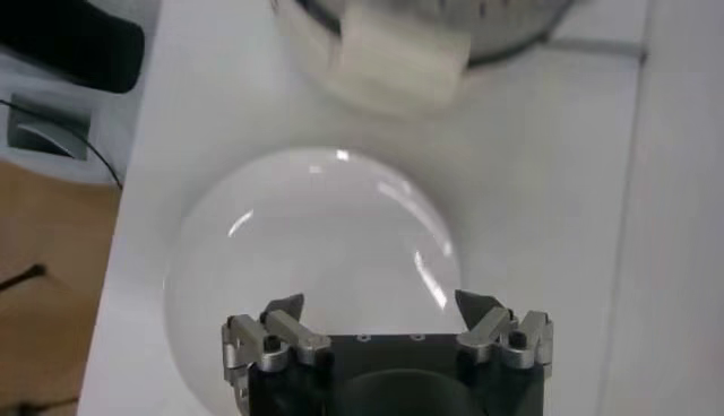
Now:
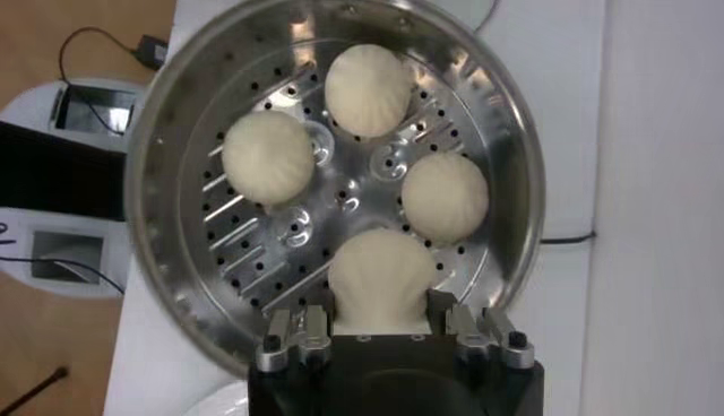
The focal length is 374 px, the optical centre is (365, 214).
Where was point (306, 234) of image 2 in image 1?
out of view
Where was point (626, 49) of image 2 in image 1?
out of view
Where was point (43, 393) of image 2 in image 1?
[17, 291]
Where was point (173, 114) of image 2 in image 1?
out of view
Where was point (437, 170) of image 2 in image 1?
out of view
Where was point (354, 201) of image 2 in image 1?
out of view
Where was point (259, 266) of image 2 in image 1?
out of view
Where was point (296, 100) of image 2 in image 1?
out of view
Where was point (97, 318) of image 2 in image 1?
[79, 214]
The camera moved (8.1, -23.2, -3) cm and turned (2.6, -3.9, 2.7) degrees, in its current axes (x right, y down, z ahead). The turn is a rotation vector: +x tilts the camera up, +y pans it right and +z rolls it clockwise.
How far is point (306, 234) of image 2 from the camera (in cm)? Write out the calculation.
In image 1: out of view, so can't triangulate
Depth ≈ 32.6 cm
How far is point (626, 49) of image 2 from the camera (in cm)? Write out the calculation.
In image 1: out of view, so can't triangulate
Depth ≈ 48.2 cm
